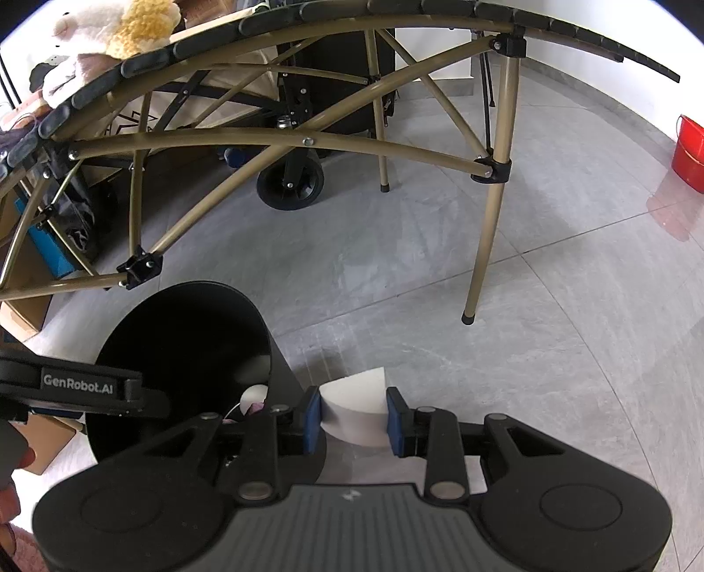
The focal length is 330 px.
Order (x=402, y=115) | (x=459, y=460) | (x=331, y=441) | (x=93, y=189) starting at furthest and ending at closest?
(x=402, y=115), (x=93, y=189), (x=331, y=441), (x=459, y=460)

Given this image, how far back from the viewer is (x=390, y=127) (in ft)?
3.34

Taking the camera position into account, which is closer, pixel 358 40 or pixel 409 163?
pixel 358 40

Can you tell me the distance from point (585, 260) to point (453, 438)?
2.483 feet

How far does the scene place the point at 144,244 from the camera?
818 mm

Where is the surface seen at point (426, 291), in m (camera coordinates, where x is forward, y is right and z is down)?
(0.611, 0.137, -0.050)

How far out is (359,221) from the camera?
73.9cm

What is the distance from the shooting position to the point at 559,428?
43.4 cm

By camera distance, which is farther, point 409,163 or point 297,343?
point 409,163

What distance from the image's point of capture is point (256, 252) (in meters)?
0.72

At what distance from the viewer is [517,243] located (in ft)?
2.15

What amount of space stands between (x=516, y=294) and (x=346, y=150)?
1.561 ft

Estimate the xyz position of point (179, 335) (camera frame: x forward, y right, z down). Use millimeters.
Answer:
(363, -215, 22)

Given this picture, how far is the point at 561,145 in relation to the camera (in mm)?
914

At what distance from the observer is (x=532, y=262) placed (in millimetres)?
622

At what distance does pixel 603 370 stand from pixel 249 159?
1.17 m

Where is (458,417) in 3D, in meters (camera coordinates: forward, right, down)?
(0.473, 0.162, 0.155)

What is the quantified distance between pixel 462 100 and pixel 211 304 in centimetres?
141.3

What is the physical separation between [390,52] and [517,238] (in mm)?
573

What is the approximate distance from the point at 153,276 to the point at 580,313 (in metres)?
0.70

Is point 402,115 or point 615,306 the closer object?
point 615,306

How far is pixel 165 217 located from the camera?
2.881 ft

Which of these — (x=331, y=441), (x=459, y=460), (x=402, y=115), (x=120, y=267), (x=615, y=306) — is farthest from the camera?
(x=402, y=115)
